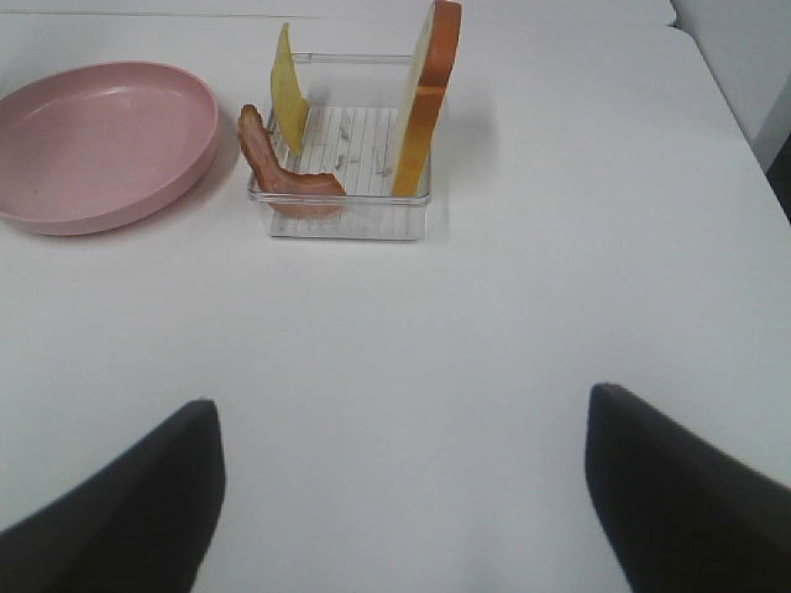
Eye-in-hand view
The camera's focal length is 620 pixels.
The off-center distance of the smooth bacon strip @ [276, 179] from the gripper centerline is 8.0 cm left.
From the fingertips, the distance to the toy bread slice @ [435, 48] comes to 34.0 cm.
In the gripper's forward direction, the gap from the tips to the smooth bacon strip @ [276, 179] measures 34.5 cm.
